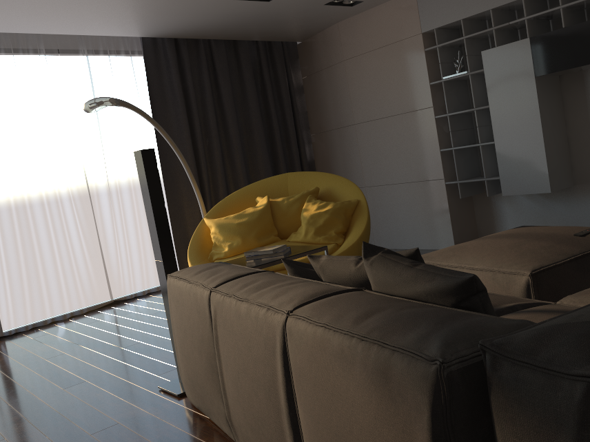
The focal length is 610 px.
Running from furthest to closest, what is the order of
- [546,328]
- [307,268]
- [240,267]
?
[240,267] > [307,268] > [546,328]

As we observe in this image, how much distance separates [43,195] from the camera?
19.3ft

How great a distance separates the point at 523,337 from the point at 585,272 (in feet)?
6.99

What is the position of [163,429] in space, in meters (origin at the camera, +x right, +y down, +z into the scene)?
(-0.58, 0.93, 2.85)

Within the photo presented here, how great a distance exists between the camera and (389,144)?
20.3 feet

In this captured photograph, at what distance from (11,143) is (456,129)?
13.1ft

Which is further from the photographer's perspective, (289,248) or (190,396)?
(289,248)

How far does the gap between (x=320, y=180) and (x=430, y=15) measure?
1849 millimetres

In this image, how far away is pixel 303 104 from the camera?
7.47m

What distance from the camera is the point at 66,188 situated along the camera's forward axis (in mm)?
5981

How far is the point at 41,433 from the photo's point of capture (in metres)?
3.13

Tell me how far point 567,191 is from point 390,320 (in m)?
4.28

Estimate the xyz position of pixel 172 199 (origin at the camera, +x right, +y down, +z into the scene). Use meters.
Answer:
(-1.21, -0.22, 6.30)

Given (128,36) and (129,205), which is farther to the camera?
(129,205)

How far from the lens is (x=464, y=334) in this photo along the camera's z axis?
1191 millimetres

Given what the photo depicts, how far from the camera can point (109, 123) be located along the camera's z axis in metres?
6.35

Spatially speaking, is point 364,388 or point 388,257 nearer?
point 364,388

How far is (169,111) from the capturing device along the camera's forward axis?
6.35m

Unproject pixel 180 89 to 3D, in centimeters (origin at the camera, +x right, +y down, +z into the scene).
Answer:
(-115, -133, 634)

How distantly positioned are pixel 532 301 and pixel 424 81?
3.80 meters

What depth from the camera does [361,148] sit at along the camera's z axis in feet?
21.5

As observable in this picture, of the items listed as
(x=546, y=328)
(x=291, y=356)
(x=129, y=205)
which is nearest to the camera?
(x=546, y=328)

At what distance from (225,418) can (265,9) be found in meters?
4.13
